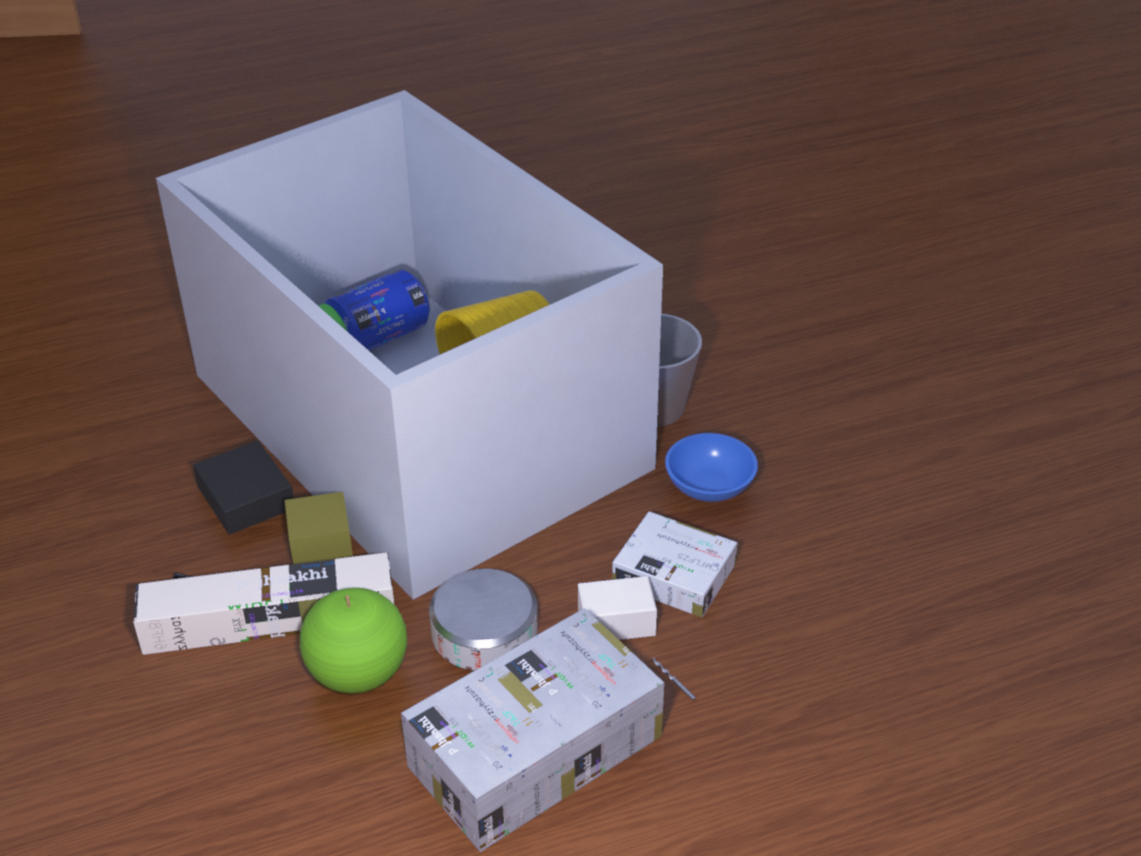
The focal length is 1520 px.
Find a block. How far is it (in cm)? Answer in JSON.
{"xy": [319, 528], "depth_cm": 124.4}
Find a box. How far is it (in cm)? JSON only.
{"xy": [677, 562], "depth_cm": 124.2}
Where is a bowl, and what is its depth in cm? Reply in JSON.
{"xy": [711, 466], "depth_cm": 136.6}
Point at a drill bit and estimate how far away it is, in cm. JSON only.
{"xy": [674, 680], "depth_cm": 117.7}
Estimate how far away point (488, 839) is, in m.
1.06
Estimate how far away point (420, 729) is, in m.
1.07
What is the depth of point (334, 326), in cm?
116.8
